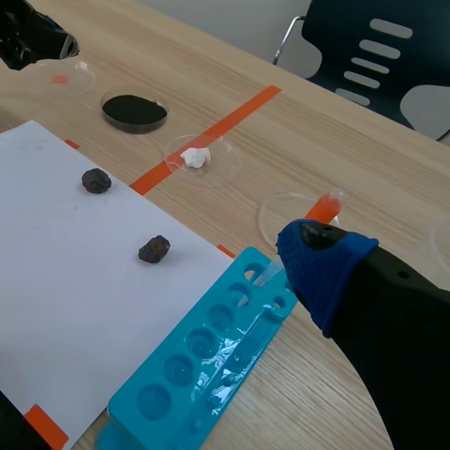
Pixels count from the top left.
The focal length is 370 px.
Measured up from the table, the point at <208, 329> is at 0.072 m.
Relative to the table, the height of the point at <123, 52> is 0.000 m.
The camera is 0.291 m above the table.
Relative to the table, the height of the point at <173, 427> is 0.072 m.
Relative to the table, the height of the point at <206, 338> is 0.066 m.
